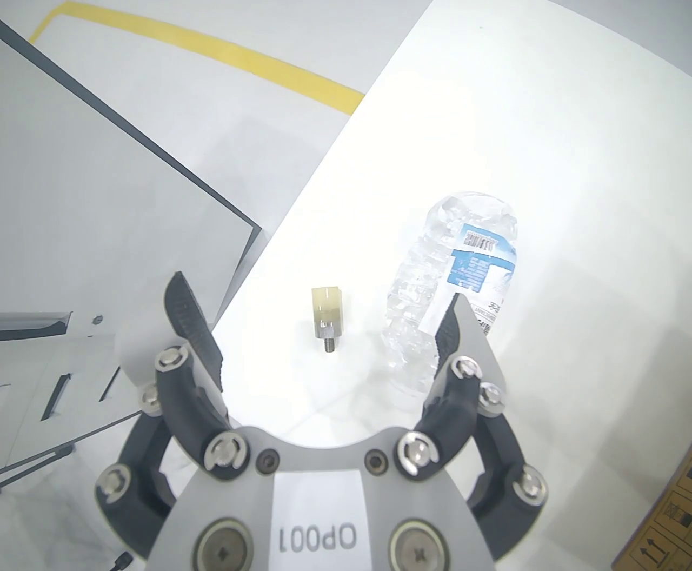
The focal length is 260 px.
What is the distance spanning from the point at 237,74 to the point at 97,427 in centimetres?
133.5

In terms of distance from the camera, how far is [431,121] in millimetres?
262

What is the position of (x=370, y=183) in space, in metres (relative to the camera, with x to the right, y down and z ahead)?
(0.042, -0.100, 0.262)

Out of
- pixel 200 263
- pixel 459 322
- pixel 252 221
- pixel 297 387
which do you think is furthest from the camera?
pixel 252 221

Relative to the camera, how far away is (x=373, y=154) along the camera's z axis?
26.5 centimetres

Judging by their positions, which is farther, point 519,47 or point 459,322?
point 519,47

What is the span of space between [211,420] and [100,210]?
0.486 metres

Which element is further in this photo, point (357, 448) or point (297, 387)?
point (297, 387)

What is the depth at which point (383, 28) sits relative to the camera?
965 mm

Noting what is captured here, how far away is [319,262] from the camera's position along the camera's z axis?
258 mm

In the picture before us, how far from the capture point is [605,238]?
0.227 metres

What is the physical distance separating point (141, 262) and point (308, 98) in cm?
85.9

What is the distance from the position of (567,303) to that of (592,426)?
0.365ft

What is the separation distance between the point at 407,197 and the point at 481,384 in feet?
0.688

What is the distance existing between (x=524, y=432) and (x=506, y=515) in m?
0.220

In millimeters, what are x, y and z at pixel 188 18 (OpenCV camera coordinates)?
(-662, -1240, 1107)

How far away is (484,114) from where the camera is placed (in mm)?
257

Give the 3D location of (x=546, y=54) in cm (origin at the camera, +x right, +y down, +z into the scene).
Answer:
(24.2, -25.1, 25.6)

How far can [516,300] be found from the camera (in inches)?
9.13

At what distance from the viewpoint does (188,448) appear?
0.065m

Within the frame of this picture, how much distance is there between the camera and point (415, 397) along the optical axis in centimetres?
23.2

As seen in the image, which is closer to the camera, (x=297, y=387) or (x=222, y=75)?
(x=297, y=387)

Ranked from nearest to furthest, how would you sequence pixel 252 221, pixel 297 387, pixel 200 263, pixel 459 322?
pixel 459 322 < pixel 297 387 < pixel 200 263 < pixel 252 221
